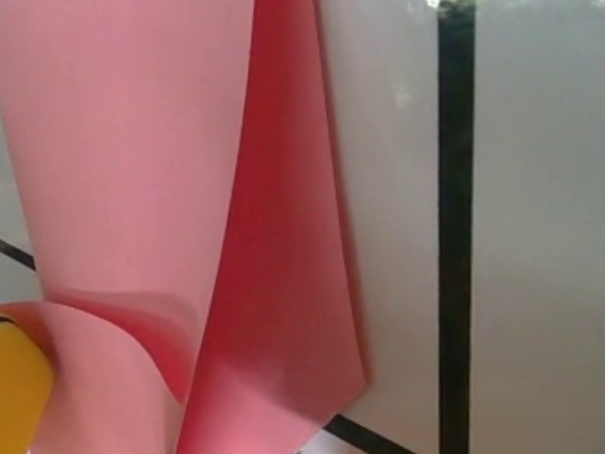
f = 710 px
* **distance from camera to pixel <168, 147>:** 10.2 centimetres
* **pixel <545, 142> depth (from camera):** 6.5 centimetres
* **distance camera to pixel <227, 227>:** 9.1 centimetres
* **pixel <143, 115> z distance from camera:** 10.5 centimetres
